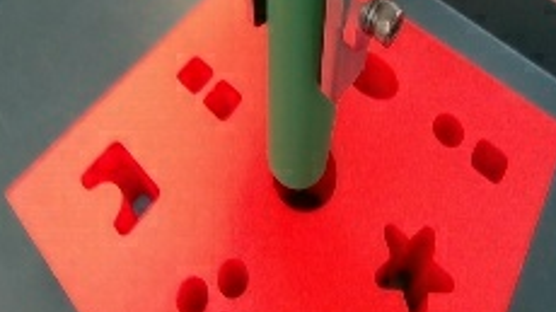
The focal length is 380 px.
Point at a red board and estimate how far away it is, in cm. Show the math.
Location: (160, 216)
Edge pixels: (57, 144), (509, 299)
Span in the image = √((509 - 57)² + (299 - 144)²) = 478 px
Actual span ≈ 24.9 cm
Distance = focal length · actual span / span in the image = 380 · 24.9 / 478 = 19.8 cm
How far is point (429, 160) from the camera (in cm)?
21.2
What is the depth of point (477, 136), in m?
0.219
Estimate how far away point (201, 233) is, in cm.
19.4
